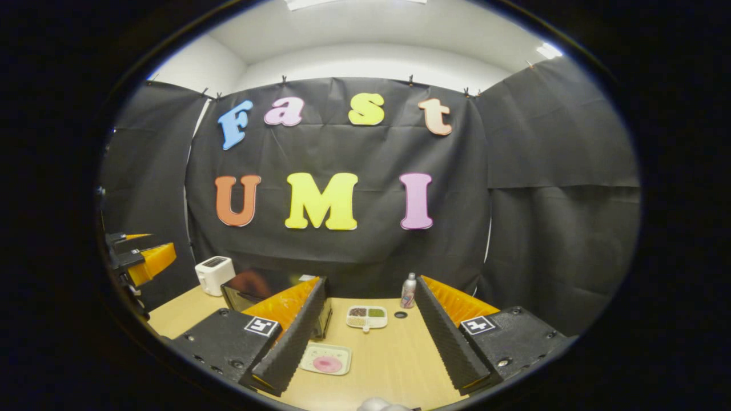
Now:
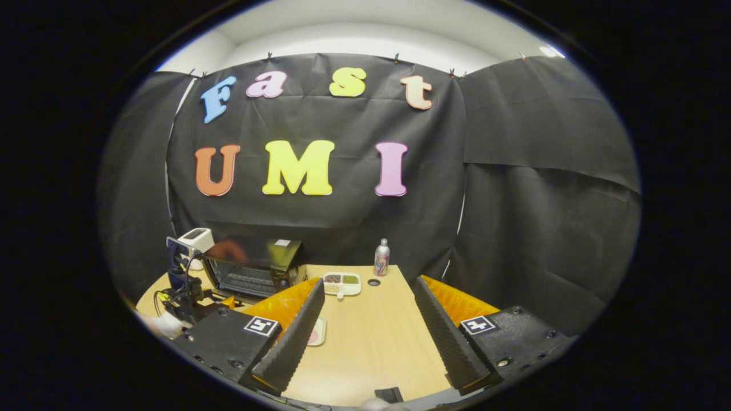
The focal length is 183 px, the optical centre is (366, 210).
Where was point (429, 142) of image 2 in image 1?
[452, 170]
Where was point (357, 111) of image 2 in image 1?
[378, 140]
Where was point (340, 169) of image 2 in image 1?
[364, 203]
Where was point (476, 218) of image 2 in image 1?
[503, 245]
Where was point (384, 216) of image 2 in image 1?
[411, 249]
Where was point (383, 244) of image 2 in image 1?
[411, 278]
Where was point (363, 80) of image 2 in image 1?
[381, 106]
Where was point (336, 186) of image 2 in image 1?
[360, 221]
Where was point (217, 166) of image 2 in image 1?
[238, 196]
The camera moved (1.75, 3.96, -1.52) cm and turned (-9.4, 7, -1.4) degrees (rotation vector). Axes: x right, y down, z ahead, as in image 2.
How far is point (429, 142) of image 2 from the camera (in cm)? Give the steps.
Same point in image 1: (452, 170)
Lens distortion: too large to triangulate
Estimated depth ≈ 86.7 cm
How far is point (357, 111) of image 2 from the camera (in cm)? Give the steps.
Same point in image 1: (378, 140)
Lens distortion: too large to triangulate
Estimated depth ≈ 81.8 cm
